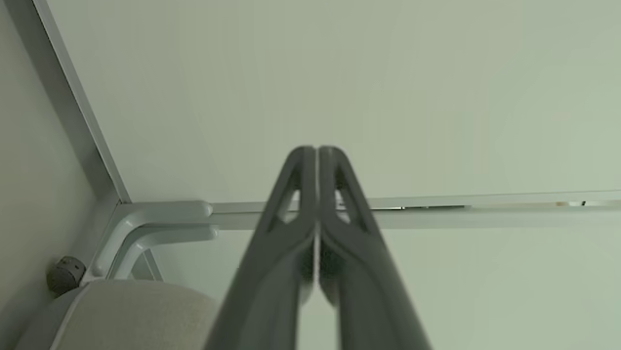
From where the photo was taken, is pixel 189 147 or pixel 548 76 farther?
pixel 189 147

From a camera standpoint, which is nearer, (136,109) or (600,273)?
(136,109)

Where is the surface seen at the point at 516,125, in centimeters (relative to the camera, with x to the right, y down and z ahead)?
(33.6, -8.1, 78.4)

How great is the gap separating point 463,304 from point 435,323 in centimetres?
9.0

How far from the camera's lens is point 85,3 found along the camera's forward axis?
2.200 feet

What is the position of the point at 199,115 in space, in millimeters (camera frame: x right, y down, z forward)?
(-186, -100, 800)

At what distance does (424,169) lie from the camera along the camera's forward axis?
0.857 m

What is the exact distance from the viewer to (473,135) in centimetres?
80.2

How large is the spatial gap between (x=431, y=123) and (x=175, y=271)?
0.658m

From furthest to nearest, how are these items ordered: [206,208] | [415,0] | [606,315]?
[606,315], [206,208], [415,0]

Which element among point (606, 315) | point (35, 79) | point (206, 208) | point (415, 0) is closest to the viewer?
point (415, 0)

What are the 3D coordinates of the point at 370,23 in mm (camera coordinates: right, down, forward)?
(87, -217, 677)

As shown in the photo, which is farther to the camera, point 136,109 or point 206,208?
point 206,208

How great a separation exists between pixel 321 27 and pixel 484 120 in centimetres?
31.0

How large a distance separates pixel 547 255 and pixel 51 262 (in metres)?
0.929

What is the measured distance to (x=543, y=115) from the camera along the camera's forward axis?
2.516 ft

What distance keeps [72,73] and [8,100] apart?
10.2 cm

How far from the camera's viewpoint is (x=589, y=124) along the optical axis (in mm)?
771

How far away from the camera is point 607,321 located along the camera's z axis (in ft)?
3.632

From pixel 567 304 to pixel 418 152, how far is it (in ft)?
1.810

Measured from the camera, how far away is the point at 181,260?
1.065m

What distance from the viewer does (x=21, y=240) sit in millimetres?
742

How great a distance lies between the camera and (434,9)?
0.658 metres
